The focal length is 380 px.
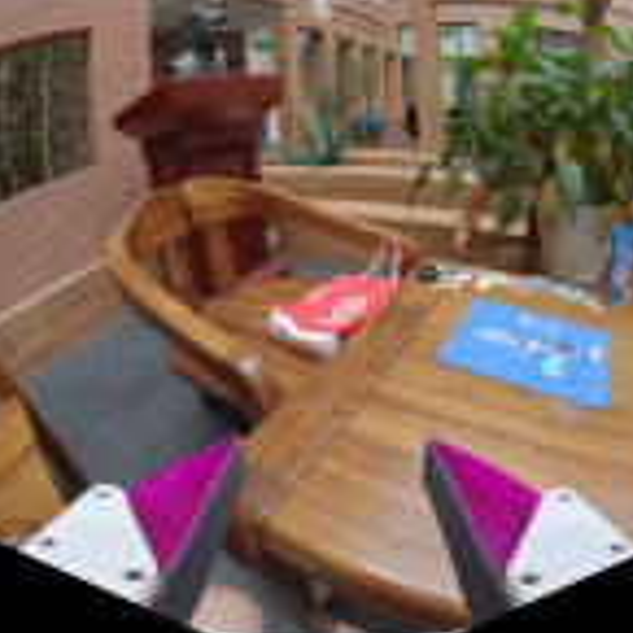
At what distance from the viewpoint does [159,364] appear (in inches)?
60.54

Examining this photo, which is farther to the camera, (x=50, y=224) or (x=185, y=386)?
(x=50, y=224)

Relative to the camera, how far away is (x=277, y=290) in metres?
1.16

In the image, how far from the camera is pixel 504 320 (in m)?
0.58

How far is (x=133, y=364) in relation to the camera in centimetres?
154.5

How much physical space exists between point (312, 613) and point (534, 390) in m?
0.55

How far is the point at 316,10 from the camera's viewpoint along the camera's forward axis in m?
4.79

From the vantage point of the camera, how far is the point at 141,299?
0.69 m

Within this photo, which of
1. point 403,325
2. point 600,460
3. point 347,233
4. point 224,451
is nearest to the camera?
point 224,451

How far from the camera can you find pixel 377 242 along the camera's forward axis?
3.319 ft

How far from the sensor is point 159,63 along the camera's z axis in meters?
3.93

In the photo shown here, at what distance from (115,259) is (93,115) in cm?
143.5

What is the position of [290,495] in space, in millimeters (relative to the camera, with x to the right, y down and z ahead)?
(-27, 176, 348)

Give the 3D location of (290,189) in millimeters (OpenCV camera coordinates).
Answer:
(-197, -924, 2689)

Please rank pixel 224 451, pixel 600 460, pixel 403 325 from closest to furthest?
1. pixel 224 451
2. pixel 600 460
3. pixel 403 325

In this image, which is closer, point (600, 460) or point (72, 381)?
point (600, 460)

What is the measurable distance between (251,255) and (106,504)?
1.88 meters

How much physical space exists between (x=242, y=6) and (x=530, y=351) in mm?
6787

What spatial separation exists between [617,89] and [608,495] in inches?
43.65

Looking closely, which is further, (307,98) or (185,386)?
(307,98)

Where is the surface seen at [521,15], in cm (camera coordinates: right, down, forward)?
(57.6, -85.8, 69.7)

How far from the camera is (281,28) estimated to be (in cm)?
438.6

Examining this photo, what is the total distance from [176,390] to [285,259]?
4.377 feet
